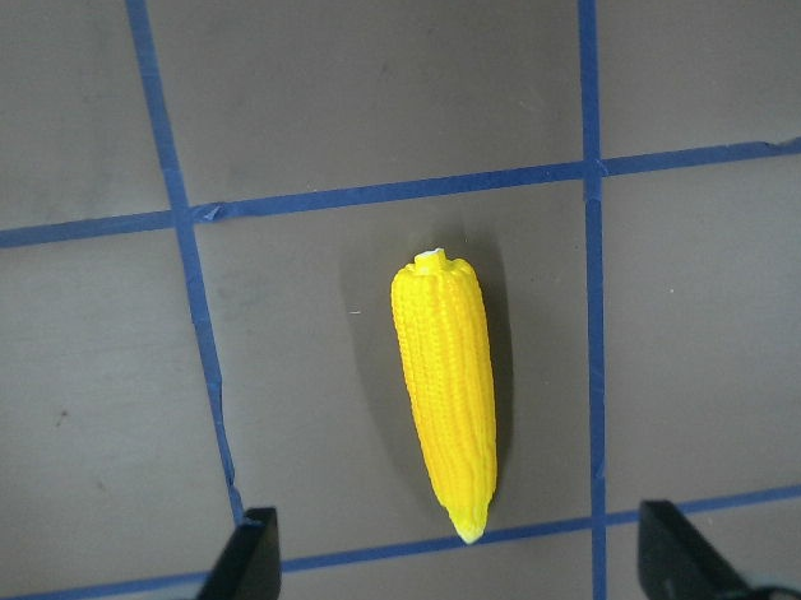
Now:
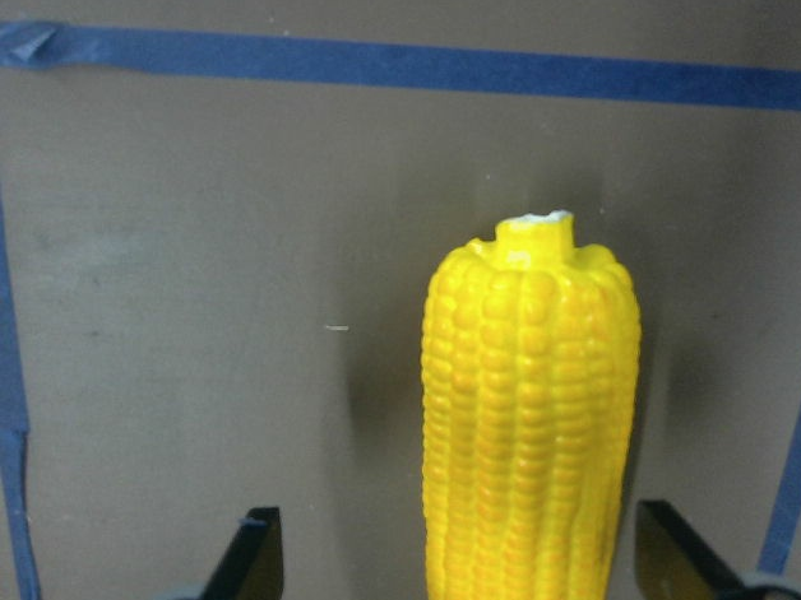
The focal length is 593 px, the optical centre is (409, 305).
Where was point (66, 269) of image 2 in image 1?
[233, 304]
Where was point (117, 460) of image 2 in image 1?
[263, 390]
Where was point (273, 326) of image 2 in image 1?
[326, 316]
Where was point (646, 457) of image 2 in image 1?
[515, 353]
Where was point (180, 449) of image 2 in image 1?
[291, 380]
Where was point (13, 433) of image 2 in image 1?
[215, 383]
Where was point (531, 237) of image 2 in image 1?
[428, 260]
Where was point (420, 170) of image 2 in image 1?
[380, 236]
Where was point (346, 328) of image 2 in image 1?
[359, 311]
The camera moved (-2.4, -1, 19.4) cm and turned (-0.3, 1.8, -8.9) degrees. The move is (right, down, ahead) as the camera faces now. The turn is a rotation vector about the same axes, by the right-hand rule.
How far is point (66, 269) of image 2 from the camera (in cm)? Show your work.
Same point in image 1: (233, 304)
Lens distortion: small
With the camera's turn undone = (233, 304) rotated by (0.3, -1.8, 8.9) degrees = (215, 272)
Disparity in x = 215 - 66 = 149 px
Pixels from centre = 215 - 409 = -194 px
Depth = (focal length * move right - pixels from centre * move ahead) / disparity = (593 * (-2.4) - (-194) * 19.4) / 149 = (-1423.2 - (-3763.6)) / 149 = 2340.4 / 149 = 15.7 cm
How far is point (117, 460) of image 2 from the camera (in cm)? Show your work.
Same point in image 1: (263, 390)
Lens distortion: small
With the camera's turn undone = (263, 390) rotated by (0.3, -1.8, 8.9) degrees = (232, 362)
Disparity in x = 232 - 117 = 115 px
Pixels from centre = 232 - 409 = -177 px
Depth = (focal length * move right - pixels from centre * move ahead) / disparity = (593 * (-2.4) - (-177) * 19.4) / 115 = (-1423.2 - (-3433.8)) / 115 = 2010.6 / 115 = 17.5 cm
